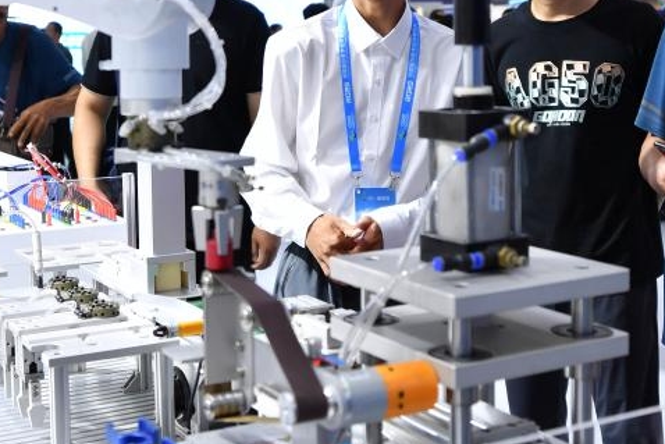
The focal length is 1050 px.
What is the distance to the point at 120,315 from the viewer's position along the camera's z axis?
59.2 inches

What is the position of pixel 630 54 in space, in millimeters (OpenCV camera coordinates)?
(621, -347, 2139)

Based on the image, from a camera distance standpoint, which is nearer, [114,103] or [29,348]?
[29,348]

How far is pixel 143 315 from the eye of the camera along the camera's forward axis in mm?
1502

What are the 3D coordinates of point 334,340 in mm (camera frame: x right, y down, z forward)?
(3, 123, 1112)

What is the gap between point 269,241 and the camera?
208 centimetres

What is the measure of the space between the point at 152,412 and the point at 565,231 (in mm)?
1004

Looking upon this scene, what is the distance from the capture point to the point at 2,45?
3095 millimetres

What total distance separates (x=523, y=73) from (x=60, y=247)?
3.35 ft

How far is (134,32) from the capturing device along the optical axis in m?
0.96

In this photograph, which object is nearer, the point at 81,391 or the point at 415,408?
the point at 415,408

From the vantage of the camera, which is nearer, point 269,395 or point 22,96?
point 269,395

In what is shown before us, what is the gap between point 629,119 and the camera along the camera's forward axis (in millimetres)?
2145

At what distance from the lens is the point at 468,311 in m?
0.87

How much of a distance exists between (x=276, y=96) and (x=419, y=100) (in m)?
0.27

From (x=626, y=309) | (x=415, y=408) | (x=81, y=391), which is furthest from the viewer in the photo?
(x=626, y=309)

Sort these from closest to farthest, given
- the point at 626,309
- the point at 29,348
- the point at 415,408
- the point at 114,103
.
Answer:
the point at 415,408 → the point at 29,348 → the point at 626,309 → the point at 114,103

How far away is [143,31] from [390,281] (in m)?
0.32

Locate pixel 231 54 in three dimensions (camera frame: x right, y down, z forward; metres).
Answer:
(-0.24, -0.40, 2.46)

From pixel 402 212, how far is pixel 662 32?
75 cm

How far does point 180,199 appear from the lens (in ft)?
5.16

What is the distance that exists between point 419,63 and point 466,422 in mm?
1105

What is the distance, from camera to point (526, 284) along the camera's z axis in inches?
35.7
